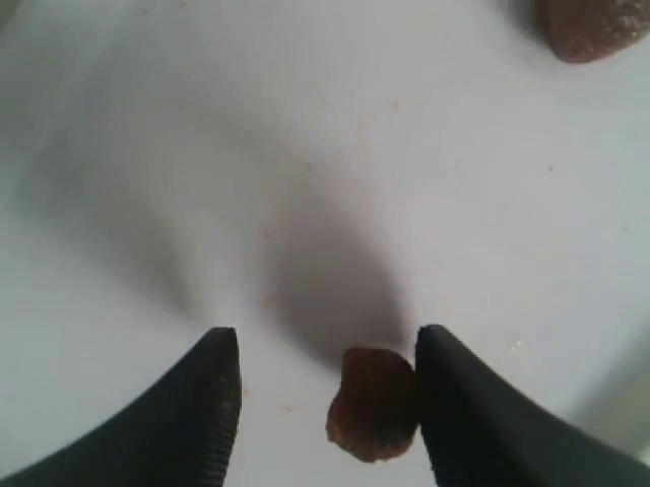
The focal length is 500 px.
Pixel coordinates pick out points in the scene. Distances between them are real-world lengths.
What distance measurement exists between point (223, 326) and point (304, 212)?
39 mm

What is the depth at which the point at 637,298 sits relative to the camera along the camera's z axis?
125 mm

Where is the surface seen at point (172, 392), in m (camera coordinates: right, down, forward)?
(-0.026, 0.029, 0.087)

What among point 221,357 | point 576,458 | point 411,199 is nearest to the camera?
point 576,458

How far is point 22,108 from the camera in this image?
13.4 cm

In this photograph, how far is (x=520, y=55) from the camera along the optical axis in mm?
120

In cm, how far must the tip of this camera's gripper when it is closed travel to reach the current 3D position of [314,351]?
1.6

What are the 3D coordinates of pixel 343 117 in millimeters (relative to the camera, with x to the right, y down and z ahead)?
(5, -27, 126)

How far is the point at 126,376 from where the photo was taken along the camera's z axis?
0.14 meters

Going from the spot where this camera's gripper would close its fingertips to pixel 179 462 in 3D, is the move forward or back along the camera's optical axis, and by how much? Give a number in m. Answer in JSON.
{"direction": "back", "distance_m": 0.045}

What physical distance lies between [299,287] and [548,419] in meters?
0.07

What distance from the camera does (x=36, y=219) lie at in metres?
0.14

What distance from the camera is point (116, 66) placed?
0.13 metres

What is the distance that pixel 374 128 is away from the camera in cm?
12.6

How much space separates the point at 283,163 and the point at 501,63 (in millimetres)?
58

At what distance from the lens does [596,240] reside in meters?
0.12

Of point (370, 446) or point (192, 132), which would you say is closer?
point (370, 446)

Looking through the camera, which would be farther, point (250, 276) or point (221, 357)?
point (250, 276)

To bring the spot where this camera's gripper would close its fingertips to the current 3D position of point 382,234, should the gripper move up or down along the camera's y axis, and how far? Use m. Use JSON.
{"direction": "up", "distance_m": 0.031}

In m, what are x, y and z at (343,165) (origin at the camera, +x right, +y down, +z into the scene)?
(0.005, -0.015, 0.128)

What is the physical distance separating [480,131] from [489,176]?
11 mm

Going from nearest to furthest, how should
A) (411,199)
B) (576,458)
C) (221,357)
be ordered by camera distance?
1. (576,458)
2. (221,357)
3. (411,199)

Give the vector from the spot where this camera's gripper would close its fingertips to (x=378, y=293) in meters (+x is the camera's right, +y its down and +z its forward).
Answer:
(0.013, -0.015, 0.011)

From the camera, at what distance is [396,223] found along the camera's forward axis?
128mm

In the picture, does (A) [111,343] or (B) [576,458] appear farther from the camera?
(A) [111,343]

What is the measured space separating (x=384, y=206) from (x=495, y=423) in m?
0.06
